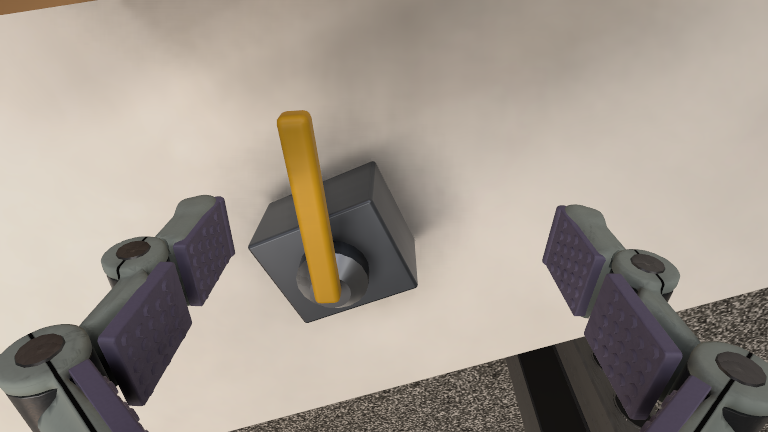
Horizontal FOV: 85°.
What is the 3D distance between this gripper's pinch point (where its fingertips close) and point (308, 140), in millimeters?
44

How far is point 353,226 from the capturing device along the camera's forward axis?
0.662ft

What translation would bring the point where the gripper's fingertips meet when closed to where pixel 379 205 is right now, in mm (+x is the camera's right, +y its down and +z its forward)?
(-4, -9, 64)

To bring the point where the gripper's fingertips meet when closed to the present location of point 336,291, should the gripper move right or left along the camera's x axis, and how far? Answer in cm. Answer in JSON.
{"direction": "left", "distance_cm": 2.3}

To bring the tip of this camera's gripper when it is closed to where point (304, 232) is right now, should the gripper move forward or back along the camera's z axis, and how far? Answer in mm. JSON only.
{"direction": "forward", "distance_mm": 32}

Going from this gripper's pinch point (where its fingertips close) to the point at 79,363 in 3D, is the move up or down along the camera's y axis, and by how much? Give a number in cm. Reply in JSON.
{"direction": "down", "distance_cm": 2.4}

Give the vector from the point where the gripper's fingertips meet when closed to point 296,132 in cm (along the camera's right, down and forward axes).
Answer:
(-3.3, -3.4, 0.9)

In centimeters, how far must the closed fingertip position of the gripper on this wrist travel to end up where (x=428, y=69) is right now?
10.3

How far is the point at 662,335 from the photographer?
0.286ft

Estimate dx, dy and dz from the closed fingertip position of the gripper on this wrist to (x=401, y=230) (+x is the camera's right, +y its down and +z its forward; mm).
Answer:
(8, 4, 92)

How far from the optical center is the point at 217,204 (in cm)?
13.0

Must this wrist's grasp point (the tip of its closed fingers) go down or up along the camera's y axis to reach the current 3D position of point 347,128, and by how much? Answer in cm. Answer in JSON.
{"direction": "up", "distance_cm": 5.1}

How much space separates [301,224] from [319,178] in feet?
0.07

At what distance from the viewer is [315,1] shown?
0.19 m

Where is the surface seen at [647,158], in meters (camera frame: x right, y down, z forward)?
(0.144, -0.031, 0.229)

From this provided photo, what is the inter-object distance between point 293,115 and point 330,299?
0.09 meters

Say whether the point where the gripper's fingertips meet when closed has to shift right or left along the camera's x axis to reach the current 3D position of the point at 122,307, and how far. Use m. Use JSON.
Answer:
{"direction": "left", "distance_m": 0.059}

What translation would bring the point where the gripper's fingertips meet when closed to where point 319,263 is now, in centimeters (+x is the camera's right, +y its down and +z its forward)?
(-3.0, 1.6, 4.0)

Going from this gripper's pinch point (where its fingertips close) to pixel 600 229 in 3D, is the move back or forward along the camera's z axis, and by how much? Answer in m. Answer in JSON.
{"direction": "back", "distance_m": 0.019}
